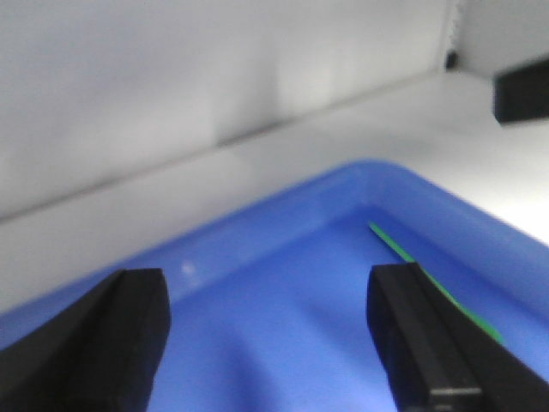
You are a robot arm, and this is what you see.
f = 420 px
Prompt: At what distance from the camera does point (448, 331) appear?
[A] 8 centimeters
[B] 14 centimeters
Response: A

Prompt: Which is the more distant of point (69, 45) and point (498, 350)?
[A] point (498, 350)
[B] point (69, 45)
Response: B

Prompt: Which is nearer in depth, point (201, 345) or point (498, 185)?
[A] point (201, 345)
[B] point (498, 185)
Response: A

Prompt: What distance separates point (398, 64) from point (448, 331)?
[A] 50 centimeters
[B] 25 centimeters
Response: A

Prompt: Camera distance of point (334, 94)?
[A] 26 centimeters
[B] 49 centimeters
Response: B

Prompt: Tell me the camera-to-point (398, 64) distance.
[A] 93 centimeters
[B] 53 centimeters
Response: B

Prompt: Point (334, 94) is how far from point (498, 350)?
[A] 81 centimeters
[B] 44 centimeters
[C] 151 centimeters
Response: B

